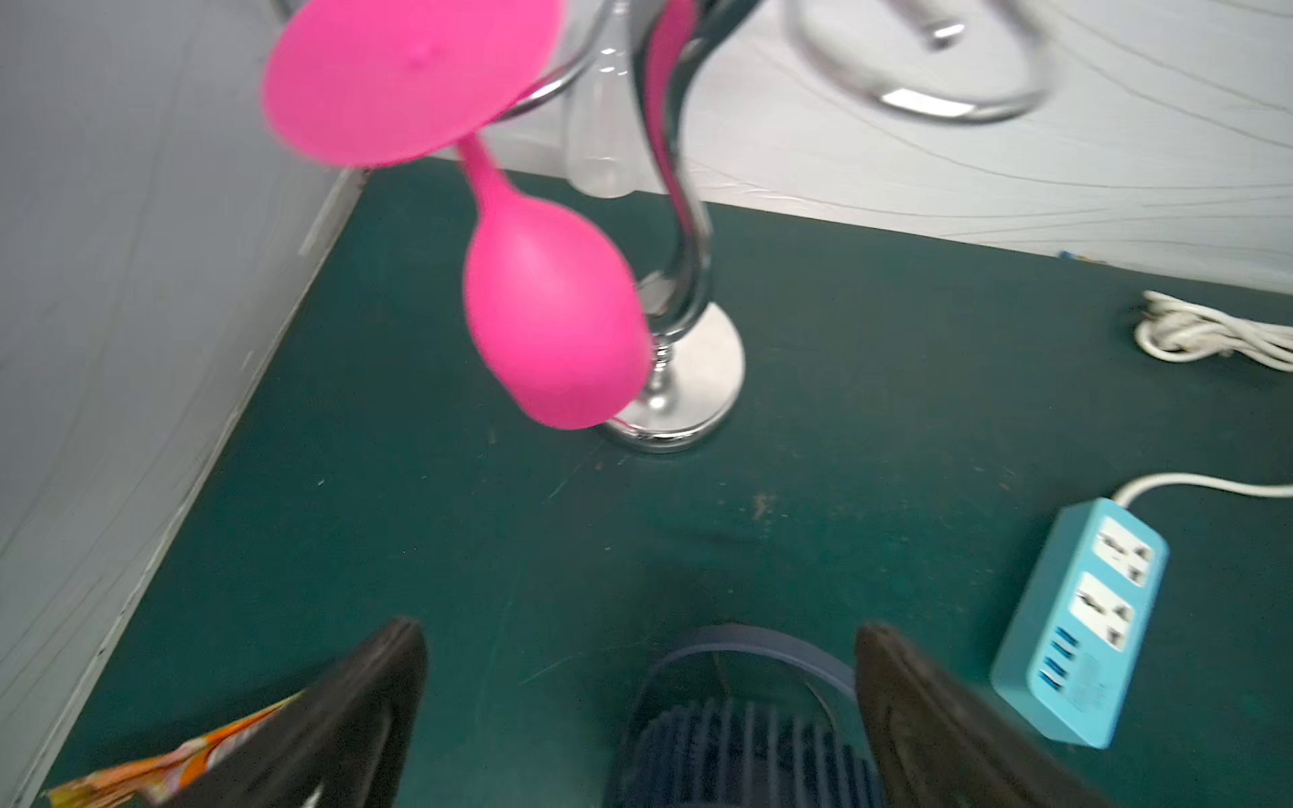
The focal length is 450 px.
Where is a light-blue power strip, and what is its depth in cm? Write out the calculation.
Position in the image: (1071, 646)
Edge pixels: (1042, 733), (1114, 503)
Apparent size = √((1114 − 1042)² + (733 − 503)²) = 241 px
Actual size ≈ 16.3 cm
Depth = focal length × actual size / apparent size = 450 × 16.3 / 241 = 30.4 cm
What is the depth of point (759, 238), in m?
0.455
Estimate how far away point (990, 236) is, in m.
0.481
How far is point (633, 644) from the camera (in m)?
0.291
